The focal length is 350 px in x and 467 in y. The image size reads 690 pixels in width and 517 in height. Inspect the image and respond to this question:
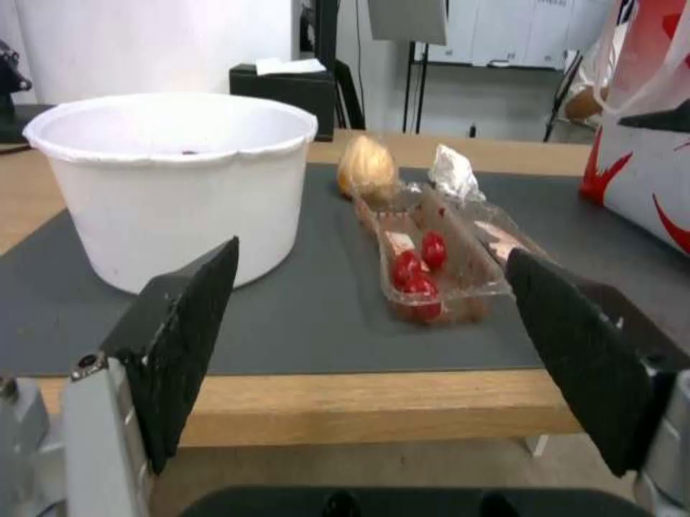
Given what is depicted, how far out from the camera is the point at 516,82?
333.2cm

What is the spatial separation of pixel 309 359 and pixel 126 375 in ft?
0.55

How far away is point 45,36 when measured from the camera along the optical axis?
729 mm

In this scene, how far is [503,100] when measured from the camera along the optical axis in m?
3.38

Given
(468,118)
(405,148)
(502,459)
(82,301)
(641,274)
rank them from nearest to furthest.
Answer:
(82,301) → (641,274) → (405,148) → (502,459) → (468,118)

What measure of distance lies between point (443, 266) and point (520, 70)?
356.4 centimetres

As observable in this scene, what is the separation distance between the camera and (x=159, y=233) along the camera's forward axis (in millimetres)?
240

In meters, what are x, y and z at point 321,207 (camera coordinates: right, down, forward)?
(-0.031, -0.050, 0.437)

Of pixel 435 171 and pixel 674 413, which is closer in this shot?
pixel 674 413

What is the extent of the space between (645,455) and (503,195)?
18.72 inches

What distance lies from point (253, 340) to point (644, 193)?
0.47 meters

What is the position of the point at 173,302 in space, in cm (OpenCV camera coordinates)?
(-4.4, 0.8, 8.8)

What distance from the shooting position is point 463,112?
337.2 cm

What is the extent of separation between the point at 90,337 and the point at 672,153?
0.56 m

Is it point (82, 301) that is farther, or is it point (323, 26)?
point (323, 26)

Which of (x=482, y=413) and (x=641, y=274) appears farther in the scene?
(x=641, y=274)

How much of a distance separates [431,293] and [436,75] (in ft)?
10.88

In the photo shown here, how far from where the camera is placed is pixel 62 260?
0.30 metres

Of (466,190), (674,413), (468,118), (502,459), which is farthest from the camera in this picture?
(468,118)

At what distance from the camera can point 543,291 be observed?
10.2cm

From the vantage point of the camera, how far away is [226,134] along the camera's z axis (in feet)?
1.34

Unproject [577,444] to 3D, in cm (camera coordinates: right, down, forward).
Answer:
(79.5, 47.4, 120.4)

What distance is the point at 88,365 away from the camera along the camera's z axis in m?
0.07
